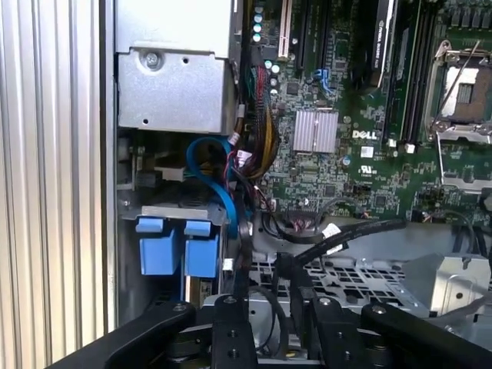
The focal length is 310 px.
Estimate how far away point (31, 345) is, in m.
0.385
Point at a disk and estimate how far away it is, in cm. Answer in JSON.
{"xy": [162, 249], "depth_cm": 20.4}
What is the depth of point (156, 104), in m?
0.179
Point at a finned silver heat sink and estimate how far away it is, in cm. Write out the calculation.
Position in the image: (315, 131)
Edges: (295, 129), (336, 132)
Size in the image = sqrt((336 - 295)^2 + (132 - 129)^2) = 41 px
Real size: about 4.2 cm
Distance from the camera = focal length * real size / size in the image = 310 * 4.2 / 41 = 31.8 cm
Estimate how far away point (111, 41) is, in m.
0.169
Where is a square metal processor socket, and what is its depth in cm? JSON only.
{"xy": [461, 92], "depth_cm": 31.3}
